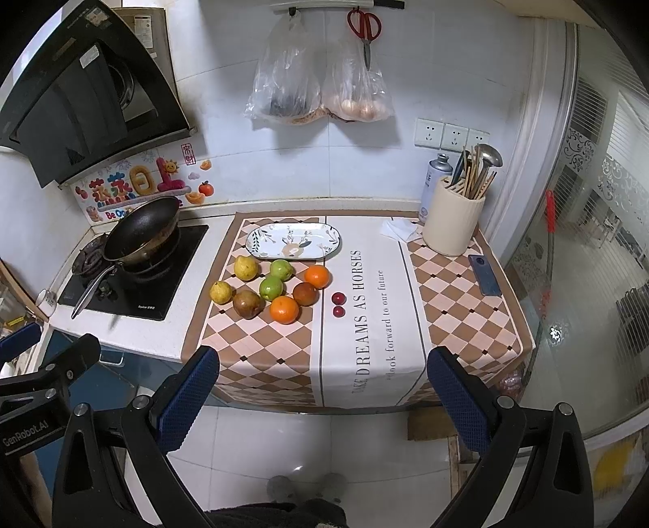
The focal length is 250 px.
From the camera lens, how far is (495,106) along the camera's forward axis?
1.645 feet

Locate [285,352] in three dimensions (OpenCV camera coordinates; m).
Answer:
(-0.080, 0.161, 0.514)

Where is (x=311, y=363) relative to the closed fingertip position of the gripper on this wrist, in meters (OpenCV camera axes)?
(-0.024, 0.142, 0.366)

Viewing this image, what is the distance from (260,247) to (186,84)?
1.875 ft

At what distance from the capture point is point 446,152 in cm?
65.6

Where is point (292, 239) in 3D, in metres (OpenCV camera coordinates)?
(-0.092, -0.109, 0.743)

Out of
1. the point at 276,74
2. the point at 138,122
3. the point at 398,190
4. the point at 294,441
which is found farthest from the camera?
the point at 294,441

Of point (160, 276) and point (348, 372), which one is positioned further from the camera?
point (160, 276)

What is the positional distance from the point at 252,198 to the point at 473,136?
2.564 ft

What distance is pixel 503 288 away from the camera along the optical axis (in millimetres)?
594

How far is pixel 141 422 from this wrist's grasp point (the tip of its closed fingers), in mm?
96

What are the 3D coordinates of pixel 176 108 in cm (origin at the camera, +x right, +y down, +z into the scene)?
(-39.2, -44.9, 47.1)

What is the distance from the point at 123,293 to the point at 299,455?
1005 mm

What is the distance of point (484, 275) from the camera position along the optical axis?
2.041 feet

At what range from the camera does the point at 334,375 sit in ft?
1.627

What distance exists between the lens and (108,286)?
0.613 metres

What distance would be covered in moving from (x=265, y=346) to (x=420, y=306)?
37.5 cm

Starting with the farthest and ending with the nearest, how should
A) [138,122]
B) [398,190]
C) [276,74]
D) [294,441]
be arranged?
[294,441] → [398,190] → [138,122] → [276,74]

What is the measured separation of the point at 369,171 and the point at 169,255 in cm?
67.6

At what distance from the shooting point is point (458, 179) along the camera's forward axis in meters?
0.592

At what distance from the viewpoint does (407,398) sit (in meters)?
0.618

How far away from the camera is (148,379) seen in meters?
0.792

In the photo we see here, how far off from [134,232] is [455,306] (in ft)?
3.429

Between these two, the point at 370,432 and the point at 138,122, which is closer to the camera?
the point at 138,122

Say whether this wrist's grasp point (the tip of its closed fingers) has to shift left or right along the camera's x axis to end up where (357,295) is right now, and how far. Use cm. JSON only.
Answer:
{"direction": "right", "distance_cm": 8.4}

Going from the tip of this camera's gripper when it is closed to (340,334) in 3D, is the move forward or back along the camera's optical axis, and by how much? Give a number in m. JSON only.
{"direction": "forward", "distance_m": 0.411}
